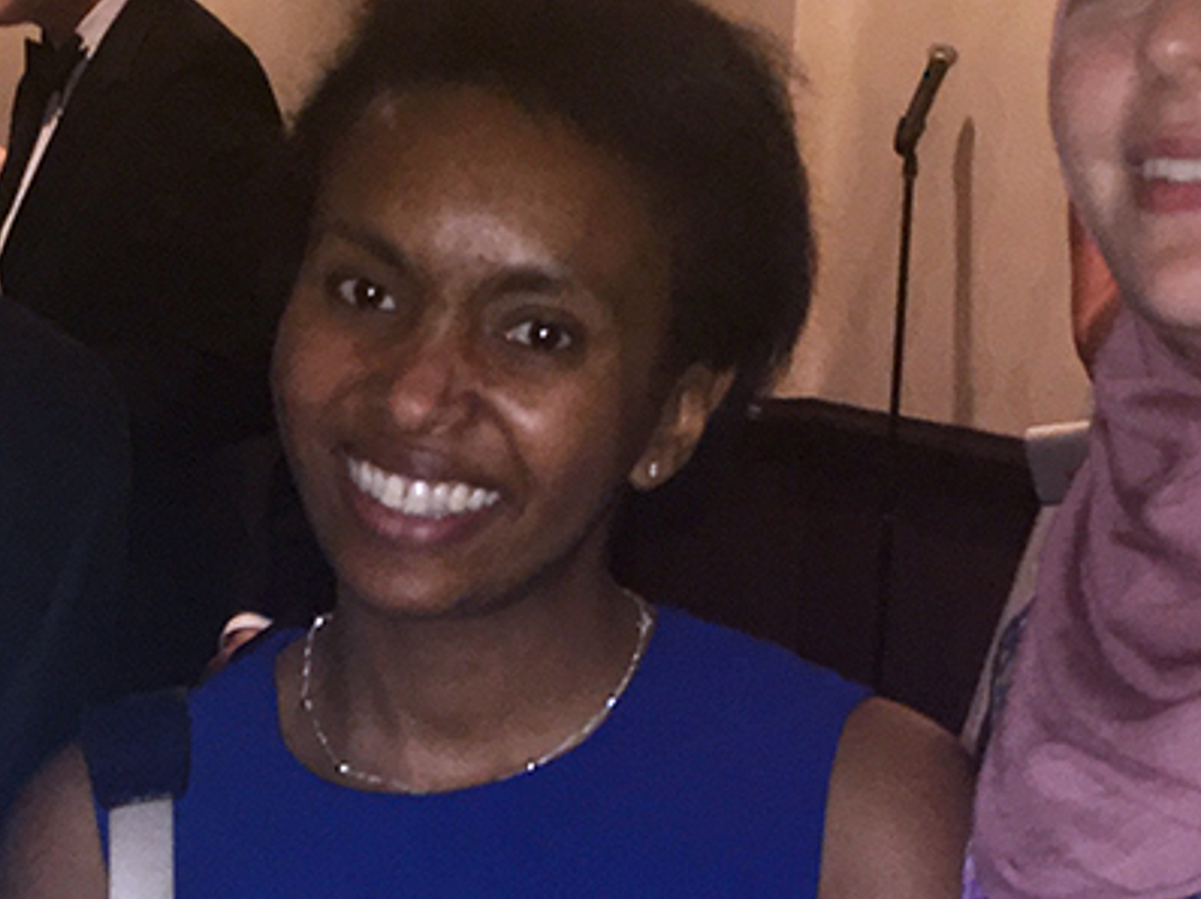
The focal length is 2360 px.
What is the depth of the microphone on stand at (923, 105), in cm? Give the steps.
Edges: (948, 42), (897, 155)
Actual span ≈ 27.8 cm
Span in the image = sqrt((948 - 897)^2 + (155 - 42)^2) = 124 px
Depth = focal length * actual span / span in the image = 2360 * 27.8 / 124 = 529.1 cm
